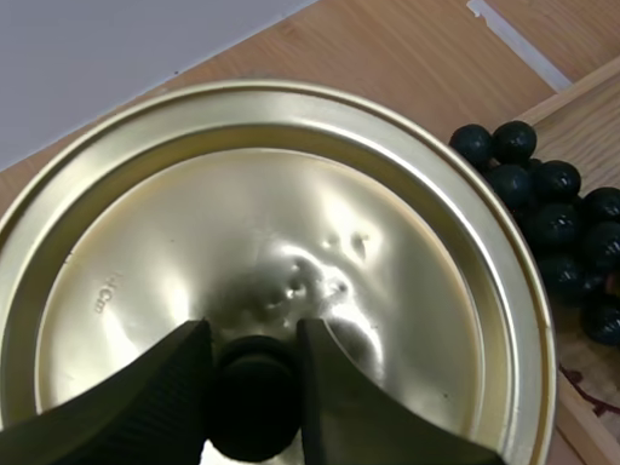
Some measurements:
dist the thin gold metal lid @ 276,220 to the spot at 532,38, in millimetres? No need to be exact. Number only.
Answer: 238
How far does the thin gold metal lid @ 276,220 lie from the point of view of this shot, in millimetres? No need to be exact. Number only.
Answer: 151
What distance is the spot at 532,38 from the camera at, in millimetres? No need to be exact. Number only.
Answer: 293
